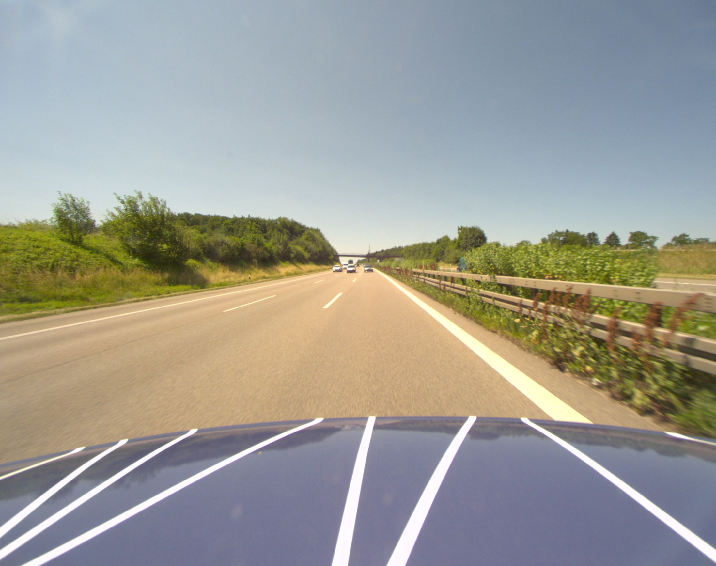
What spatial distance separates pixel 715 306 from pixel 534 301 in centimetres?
252

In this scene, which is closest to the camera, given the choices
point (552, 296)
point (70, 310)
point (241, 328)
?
point (552, 296)

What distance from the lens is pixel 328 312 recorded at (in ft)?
35.9

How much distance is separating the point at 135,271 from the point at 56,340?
17.8m

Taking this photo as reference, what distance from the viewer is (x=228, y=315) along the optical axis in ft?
36.5

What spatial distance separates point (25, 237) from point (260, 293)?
14540 millimetres

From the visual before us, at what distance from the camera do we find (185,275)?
91.9 feet

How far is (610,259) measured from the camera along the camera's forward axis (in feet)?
20.7

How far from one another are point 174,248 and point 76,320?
670 inches

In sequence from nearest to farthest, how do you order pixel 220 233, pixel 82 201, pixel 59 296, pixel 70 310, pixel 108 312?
pixel 108 312
pixel 70 310
pixel 59 296
pixel 82 201
pixel 220 233

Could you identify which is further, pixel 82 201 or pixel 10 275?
pixel 82 201

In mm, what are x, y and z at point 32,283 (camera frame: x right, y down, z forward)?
(-16690, -25, 16178)

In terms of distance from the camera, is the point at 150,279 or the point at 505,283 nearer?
the point at 505,283

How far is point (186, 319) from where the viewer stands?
10.8 m

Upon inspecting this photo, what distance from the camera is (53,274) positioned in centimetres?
1762

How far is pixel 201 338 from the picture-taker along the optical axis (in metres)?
7.61

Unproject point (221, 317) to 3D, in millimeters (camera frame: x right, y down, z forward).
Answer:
(-4764, 1191, 10779)

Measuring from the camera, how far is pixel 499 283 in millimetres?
7470

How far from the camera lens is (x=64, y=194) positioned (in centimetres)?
2126

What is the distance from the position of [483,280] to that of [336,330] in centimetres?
463

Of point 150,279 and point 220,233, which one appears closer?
point 150,279

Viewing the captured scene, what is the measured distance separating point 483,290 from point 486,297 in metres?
0.33

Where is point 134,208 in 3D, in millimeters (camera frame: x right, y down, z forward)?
(-18918, -6388, 25950)
